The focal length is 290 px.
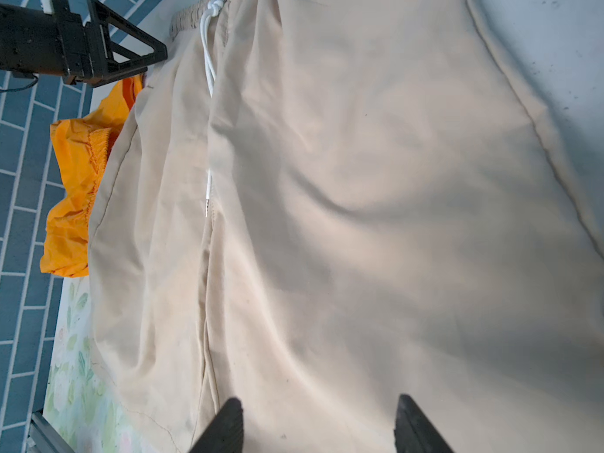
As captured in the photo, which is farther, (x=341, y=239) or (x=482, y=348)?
(x=341, y=239)

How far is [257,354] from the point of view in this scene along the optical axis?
246 millimetres

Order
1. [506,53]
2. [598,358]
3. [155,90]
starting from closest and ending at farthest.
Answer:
[598,358] < [506,53] < [155,90]

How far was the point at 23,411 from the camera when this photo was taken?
60.0cm

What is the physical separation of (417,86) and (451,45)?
29 mm

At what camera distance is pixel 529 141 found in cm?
16.0

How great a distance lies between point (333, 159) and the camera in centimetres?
23.3

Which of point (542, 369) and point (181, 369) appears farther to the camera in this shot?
point (181, 369)

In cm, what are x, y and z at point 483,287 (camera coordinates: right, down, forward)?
(10.2, 3.2, 16.1)

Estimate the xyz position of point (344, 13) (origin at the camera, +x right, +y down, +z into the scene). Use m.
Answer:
(0.037, -0.167, 0.256)

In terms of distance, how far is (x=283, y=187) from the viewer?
0.258 metres

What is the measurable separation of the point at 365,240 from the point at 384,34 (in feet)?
0.484

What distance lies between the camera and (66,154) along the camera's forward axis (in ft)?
1.769

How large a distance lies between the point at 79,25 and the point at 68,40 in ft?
0.068

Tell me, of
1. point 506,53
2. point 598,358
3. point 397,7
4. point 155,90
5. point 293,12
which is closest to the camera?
point 598,358

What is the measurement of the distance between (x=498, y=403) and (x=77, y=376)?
2.054ft

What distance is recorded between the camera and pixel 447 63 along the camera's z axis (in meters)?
0.194

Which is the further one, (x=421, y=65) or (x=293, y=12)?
(x=293, y=12)

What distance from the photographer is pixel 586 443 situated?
0.411 ft

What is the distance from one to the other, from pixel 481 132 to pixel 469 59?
0.047 m

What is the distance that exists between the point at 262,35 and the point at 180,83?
140 millimetres

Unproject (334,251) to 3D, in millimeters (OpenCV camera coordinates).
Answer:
(24, 18, 215)

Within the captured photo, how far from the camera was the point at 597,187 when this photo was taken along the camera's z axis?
0.140 m
